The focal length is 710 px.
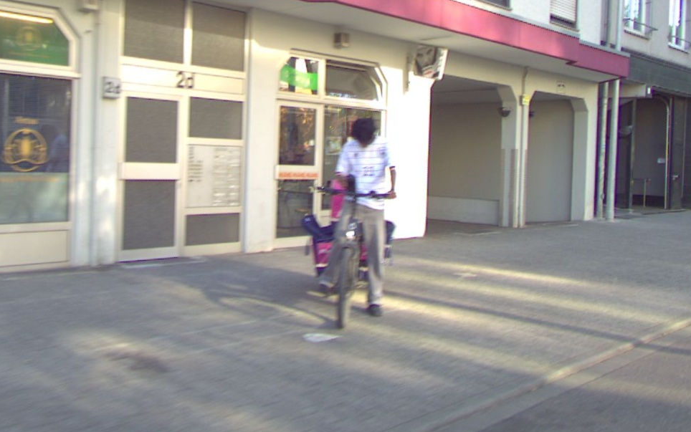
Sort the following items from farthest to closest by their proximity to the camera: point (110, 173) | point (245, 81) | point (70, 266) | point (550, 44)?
point (550, 44), point (245, 81), point (110, 173), point (70, 266)

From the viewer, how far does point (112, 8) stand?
8.03m

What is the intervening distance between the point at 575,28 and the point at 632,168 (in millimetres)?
8582

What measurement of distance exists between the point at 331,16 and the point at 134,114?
3865 millimetres

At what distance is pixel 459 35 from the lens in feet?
41.5

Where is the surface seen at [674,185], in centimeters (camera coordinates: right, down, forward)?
(1022, -101, 2486)

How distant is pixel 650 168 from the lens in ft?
86.0

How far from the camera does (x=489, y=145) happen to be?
20507 mm

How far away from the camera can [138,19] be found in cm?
845

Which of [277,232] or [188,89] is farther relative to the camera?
[277,232]

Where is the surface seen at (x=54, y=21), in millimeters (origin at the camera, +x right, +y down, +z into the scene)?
(-3298, -2123, 7577)

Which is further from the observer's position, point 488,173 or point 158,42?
point 488,173

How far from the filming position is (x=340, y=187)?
24.2ft

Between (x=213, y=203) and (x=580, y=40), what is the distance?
8.74 m

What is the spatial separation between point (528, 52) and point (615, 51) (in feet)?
10.1

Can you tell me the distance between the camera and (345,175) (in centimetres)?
665

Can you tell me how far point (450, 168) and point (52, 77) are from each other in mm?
15007

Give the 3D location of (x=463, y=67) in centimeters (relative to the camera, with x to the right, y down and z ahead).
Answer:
(219, -274, 1402)

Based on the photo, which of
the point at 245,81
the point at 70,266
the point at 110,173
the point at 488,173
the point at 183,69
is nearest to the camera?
the point at 70,266

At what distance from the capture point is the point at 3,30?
7.13 metres

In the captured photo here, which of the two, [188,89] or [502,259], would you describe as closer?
[188,89]

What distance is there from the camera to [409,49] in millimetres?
12647

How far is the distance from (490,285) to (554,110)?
966 cm
